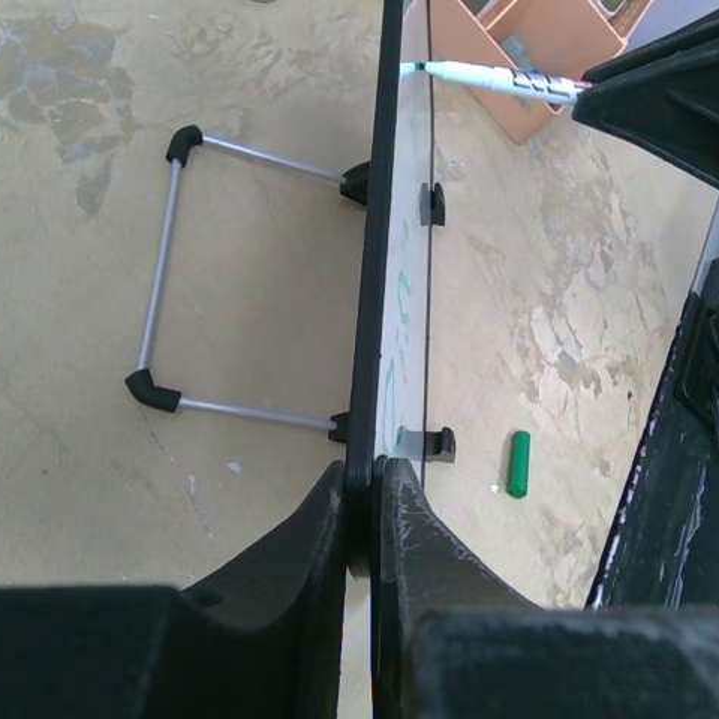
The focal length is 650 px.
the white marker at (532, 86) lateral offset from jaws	Right by 6.0 centimeters
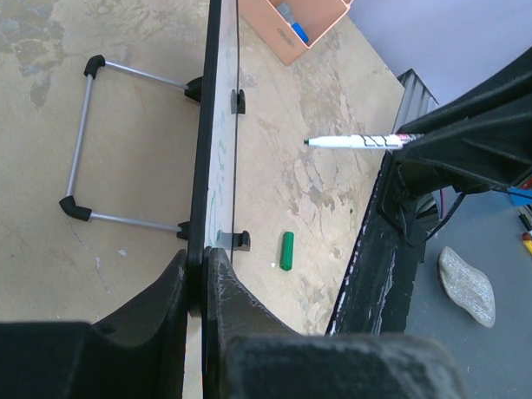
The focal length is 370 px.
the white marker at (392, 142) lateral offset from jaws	Right by 12.4 centimeters
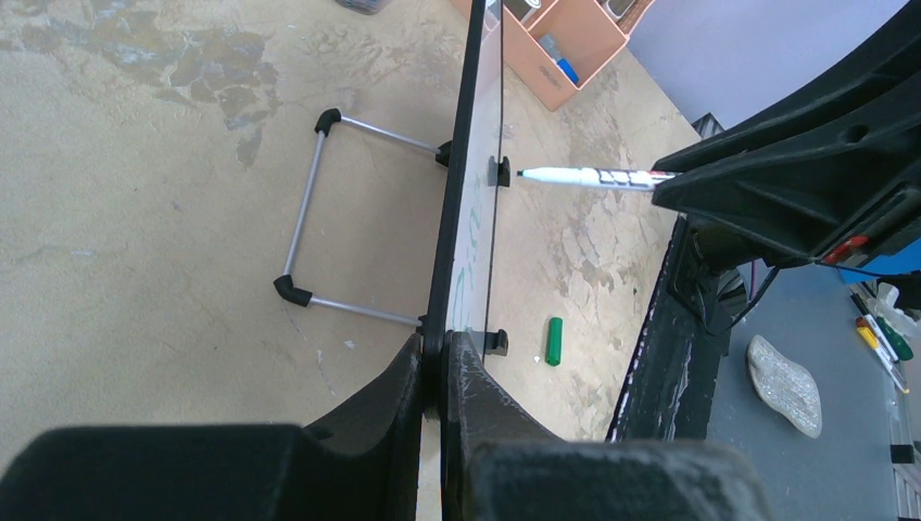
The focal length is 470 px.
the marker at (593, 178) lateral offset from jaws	Right by 7.1 centimeters
